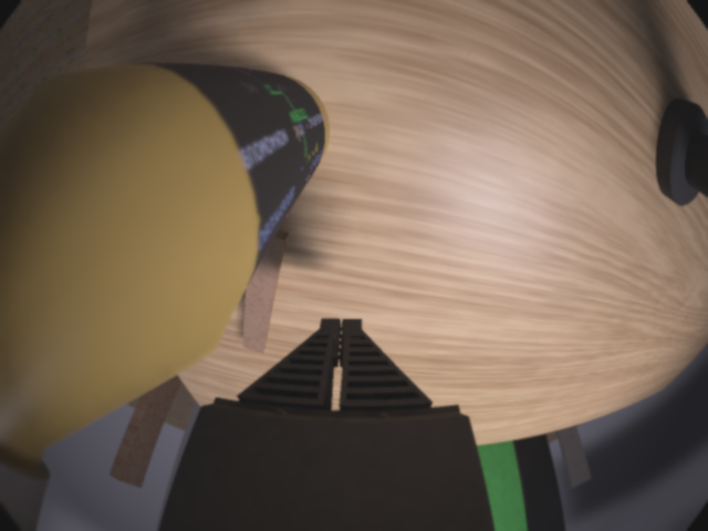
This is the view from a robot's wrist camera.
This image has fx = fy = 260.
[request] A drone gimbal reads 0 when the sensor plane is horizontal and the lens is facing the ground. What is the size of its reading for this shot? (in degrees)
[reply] approx. 37 deg
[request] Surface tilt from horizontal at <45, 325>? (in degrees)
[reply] approx. 60 deg
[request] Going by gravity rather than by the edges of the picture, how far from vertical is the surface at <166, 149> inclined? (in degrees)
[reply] approx. 1 deg
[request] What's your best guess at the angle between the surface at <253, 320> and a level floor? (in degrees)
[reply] approx. 0 deg
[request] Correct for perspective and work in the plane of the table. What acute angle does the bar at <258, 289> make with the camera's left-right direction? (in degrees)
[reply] approx. 70 deg
